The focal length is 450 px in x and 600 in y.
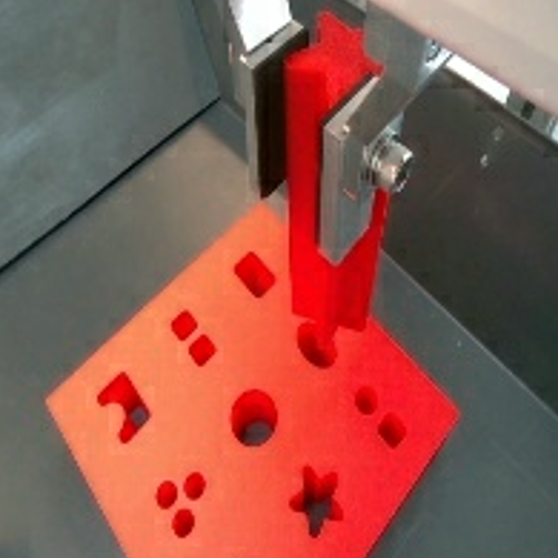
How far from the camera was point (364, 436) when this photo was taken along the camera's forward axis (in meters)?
0.331

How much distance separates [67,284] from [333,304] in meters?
0.362

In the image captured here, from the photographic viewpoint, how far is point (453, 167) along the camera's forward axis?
0.354m

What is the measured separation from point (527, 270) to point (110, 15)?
44.5cm

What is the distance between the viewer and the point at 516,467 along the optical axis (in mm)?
368

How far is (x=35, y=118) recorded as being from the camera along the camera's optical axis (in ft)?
1.542

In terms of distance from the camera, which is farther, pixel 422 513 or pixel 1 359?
pixel 1 359

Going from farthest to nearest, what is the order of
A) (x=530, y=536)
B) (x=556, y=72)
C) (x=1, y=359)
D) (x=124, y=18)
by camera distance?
(x=124, y=18)
(x=1, y=359)
(x=530, y=536)
(x=556, y=72)

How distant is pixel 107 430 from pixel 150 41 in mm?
335

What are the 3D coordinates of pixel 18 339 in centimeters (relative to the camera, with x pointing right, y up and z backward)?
(-25.0, -4.4, -42.8)

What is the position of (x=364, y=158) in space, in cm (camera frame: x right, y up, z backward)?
(2.3, 2.4, -11.7)

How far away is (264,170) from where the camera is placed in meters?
0.145

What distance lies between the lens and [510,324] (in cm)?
38.4

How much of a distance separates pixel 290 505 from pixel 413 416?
4.17 inches

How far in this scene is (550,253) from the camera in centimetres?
32.5

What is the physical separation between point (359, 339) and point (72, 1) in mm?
378

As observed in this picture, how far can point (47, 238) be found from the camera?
1.580ft

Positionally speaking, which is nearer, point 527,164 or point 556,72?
point 556,72

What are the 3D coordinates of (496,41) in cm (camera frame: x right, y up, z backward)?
(3.2, 2.6, -6.6)

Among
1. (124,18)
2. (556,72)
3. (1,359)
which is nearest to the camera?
(556,72)

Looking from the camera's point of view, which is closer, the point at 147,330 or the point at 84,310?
the point at 147,330

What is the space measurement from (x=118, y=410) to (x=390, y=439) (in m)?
0.212

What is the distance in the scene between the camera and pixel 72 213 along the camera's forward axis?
496 millimetres
